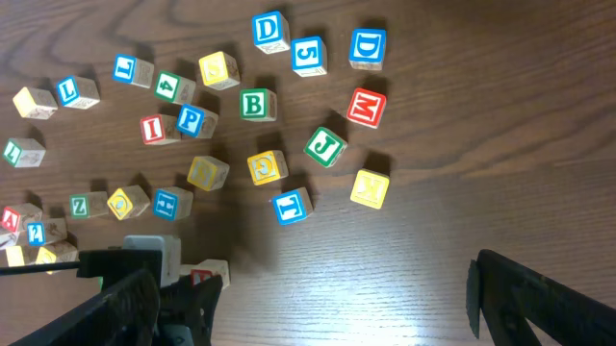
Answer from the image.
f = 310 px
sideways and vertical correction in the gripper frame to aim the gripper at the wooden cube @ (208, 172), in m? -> Left: 0.107 m, then down: 0.071 m
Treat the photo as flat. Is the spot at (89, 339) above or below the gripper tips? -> Below
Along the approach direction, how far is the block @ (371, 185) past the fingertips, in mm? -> 190 mm
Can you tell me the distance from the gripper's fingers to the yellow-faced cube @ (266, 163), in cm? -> 23.3 cm
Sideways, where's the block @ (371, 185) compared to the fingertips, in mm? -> Right: 61 mm
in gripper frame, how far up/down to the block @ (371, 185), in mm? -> Down: 63 mm
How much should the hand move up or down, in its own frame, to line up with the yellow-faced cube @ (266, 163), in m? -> Down: 0.055 m
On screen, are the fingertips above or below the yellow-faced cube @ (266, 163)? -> Below
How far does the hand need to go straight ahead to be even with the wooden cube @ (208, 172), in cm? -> 23.7 cm
